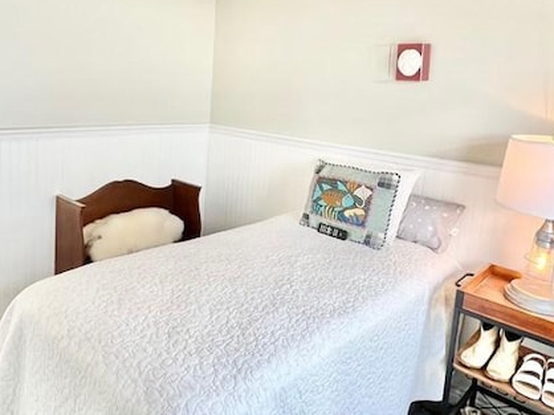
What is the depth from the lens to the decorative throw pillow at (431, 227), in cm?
235.0
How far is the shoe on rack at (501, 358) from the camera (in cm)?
181.2
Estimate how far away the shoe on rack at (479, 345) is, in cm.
188.2
